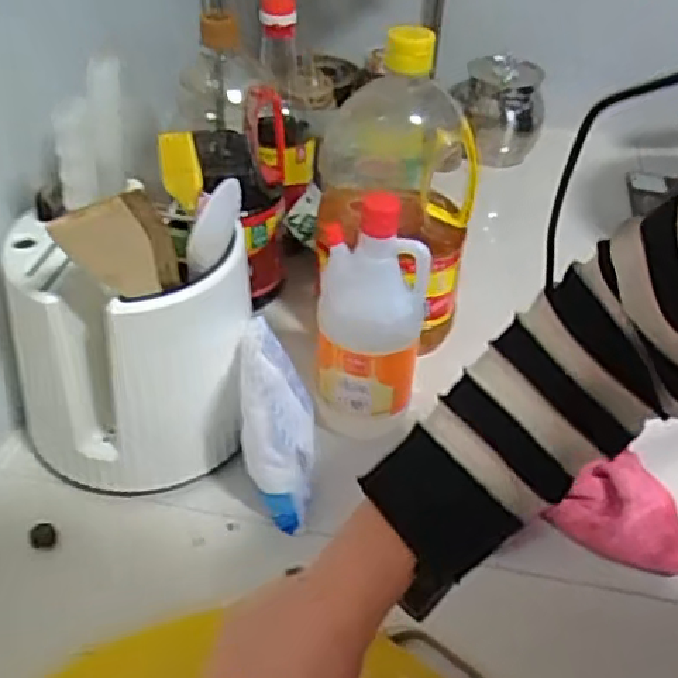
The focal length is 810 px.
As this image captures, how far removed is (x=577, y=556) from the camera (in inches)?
24.85

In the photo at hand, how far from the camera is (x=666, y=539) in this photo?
2.102 feet

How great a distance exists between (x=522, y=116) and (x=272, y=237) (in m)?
0.465

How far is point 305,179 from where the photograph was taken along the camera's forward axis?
2.880 feet

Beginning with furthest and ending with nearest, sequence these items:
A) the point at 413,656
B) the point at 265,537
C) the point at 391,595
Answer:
1. the point at 265,537
2. the point at 413,656
3. the point at 391,595

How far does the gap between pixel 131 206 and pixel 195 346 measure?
14.8cm

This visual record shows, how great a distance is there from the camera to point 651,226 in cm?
38.3

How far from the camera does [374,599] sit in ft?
1.323

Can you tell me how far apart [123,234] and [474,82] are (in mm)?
704

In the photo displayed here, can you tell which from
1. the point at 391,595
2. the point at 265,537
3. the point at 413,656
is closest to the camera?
the point at 391,595

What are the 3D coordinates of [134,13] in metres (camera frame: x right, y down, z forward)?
(-0.302, -0.481, 1.186)

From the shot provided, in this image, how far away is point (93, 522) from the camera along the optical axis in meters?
0.653

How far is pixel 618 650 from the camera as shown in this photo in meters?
0.590

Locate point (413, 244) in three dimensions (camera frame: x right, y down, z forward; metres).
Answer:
(0.058, -0.073, 0.619)

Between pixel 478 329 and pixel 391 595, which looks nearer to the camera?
pixel 391 595

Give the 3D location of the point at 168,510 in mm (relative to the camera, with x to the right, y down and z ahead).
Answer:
(-137, 138, 664)

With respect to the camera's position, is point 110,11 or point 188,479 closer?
point 188,479

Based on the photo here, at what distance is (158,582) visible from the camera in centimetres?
62.6

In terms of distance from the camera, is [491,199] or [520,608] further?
[491,199]

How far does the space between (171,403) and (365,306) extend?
16.9 cm

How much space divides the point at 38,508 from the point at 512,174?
775 millimetres

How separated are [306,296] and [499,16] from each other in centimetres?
60.5

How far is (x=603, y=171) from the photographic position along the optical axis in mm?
1228
